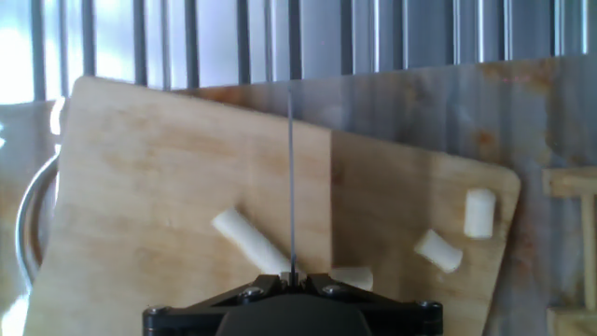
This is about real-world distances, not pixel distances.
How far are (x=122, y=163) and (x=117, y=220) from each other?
42 mm

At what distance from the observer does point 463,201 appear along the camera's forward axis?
31.1 cm

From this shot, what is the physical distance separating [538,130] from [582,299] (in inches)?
5.40

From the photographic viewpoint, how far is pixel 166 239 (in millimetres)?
312

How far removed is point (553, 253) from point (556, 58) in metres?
0.150

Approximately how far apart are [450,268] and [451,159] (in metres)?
0.079

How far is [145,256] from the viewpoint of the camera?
0.313m

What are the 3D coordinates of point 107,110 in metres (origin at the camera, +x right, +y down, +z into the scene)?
(-0.141, -0.039, 0.309)

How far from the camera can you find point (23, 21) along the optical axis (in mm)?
326

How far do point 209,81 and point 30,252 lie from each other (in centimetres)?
19.2

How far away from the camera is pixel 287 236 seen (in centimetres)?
31.2

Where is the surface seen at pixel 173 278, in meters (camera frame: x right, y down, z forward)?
(-0.095, 0.085, 0.314)

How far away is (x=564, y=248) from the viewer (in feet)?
1.079

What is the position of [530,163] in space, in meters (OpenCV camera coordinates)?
(0.177, 0.000, 0.327)

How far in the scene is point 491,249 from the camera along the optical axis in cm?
31.2

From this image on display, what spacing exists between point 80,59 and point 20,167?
3.79 inches

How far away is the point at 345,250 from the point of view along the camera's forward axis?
1.027 ft

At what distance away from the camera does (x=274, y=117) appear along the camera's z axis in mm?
310
